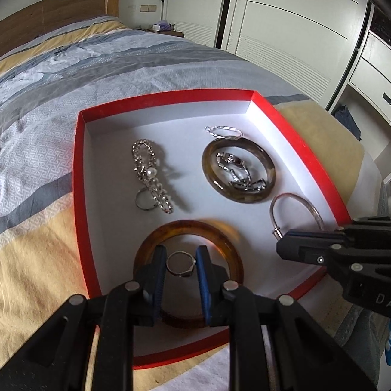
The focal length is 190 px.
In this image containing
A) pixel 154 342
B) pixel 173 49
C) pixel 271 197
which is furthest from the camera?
pixel 173 49

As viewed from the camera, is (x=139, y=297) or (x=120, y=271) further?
(x=120, y=271)

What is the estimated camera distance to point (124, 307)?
0.191 feet

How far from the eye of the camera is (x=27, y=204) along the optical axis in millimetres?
117

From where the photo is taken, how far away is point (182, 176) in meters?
0.161

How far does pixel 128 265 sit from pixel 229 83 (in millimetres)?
311

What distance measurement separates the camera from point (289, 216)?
15.7 cm

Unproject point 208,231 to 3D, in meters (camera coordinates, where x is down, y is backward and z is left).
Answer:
(0.026, -0.131, -0.010)

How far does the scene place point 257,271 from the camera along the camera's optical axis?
127 mm

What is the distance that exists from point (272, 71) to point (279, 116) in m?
1.089

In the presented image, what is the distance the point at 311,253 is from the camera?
10.2cm

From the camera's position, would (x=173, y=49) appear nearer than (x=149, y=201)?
No

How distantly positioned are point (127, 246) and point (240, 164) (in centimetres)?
11.8

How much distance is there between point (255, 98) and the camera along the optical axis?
0.203 m

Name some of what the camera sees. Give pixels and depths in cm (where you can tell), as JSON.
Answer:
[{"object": "twisted silver bracelet", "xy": [222, 132]}, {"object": "amber bangle", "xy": [151, 240]}, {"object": "wooden headboard", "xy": [18, 21]}, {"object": "silver watch", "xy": [239, 173], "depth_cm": 16.8}, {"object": "red box", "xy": [80, 168], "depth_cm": 11.6}, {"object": "rhinestone chain", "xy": [151, 174]}]

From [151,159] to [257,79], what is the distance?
32.5 centimetres

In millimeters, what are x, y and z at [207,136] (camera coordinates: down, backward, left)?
(-64, -192, -13)

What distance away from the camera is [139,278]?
8.0 centimetres
